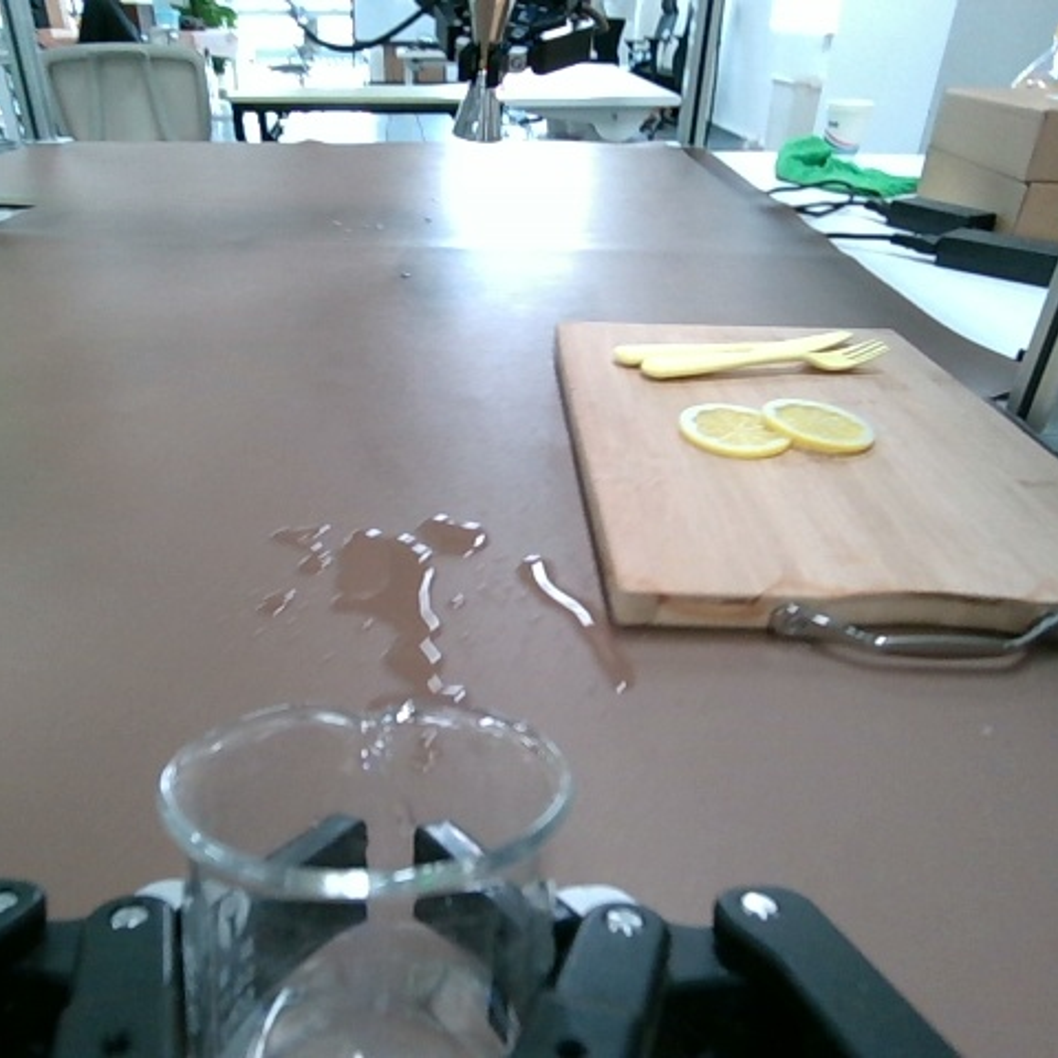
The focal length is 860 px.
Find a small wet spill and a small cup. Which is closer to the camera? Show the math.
Small wet spill: at (534, 574), depth ≈ 36.7 cm
Small cup: at (369, 909), depth ≈ 9.4 cm
Comparison: 9.4 < 36.7
Closer: small cup
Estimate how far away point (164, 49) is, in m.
2.326
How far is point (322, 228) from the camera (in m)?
0.940
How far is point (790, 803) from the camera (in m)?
0.262
